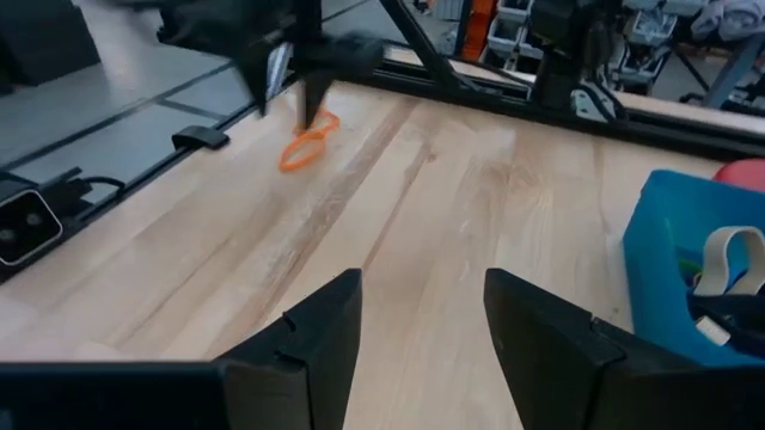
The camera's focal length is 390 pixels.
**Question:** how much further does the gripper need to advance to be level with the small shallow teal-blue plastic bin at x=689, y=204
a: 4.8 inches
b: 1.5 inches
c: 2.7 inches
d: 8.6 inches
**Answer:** d

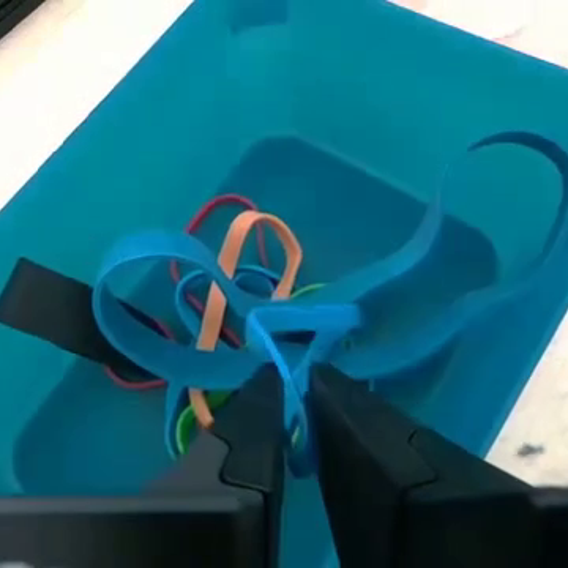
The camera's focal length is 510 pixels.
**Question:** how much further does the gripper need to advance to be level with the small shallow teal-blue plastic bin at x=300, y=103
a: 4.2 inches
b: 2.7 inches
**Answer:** a

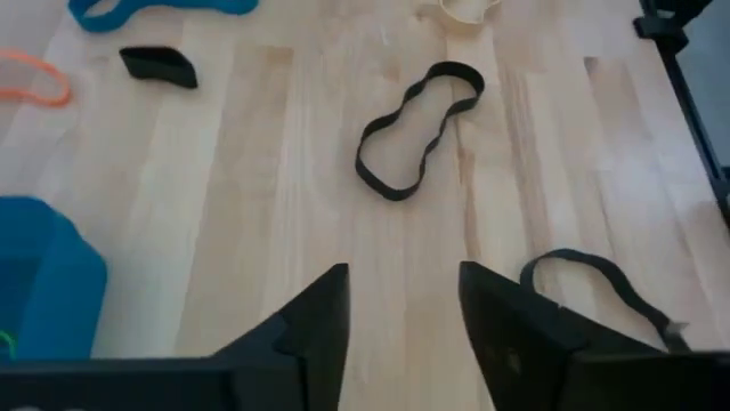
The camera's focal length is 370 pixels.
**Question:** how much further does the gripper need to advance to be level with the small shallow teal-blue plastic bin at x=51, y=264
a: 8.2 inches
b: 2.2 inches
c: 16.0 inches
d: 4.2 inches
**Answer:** b

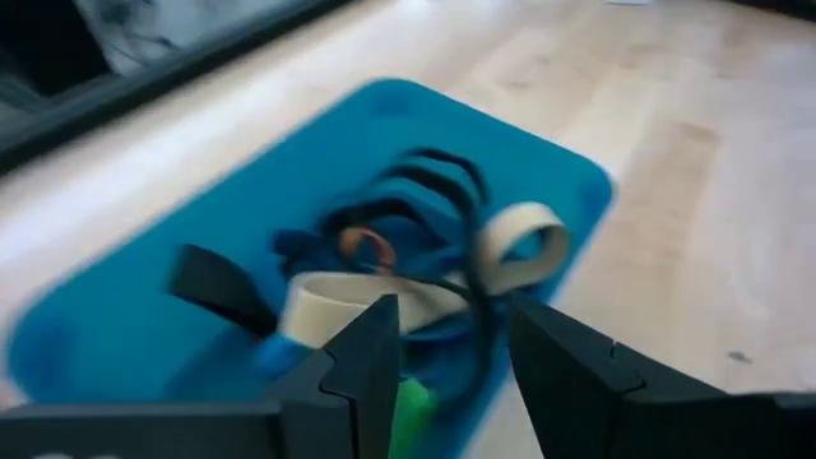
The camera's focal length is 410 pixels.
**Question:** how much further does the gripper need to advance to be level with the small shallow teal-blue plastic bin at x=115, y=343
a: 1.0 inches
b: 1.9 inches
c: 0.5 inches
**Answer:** b

